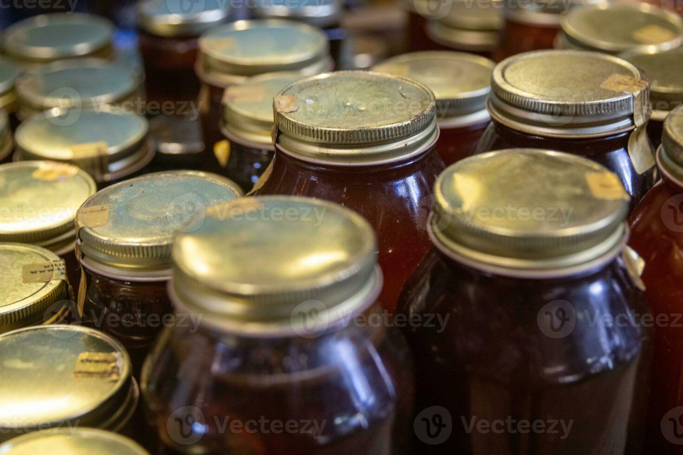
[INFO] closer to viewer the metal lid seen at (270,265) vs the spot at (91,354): the metal lid seen at (270,265)
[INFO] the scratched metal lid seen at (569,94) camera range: 51 centimetres
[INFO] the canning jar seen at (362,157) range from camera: 48 centimetres
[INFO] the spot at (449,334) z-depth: 44 centimetres
